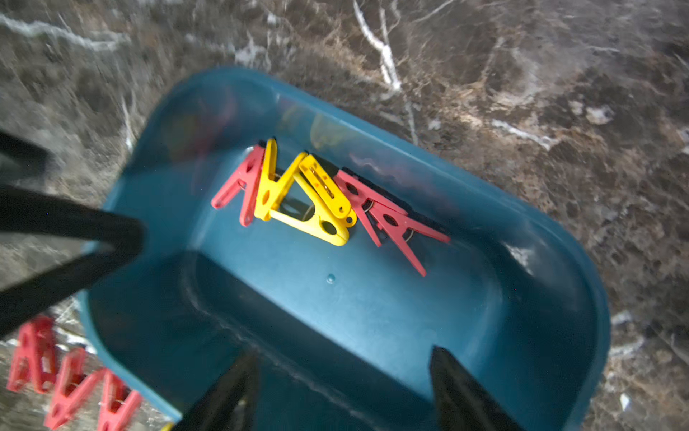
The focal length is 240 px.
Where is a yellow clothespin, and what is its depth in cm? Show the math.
Position in the image: (314, 172)
Opposite edges: (304, 159), (353, 225)
Size in the image = √((353 − 304)² + (225 − 159)²) = 82 px
True size ≈ 5.8 cm
Depth = focal length × true size ÷ size in the image = 240 × 5.8 ÷ 82 = 17.0 cm
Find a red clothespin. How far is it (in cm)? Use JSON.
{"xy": [245, 178], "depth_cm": 17.9}
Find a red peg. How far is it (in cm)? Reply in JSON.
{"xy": [118, 407], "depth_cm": 18.8}
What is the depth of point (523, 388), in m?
0.121
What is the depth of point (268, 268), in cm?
18.4
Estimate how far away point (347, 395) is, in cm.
16.9
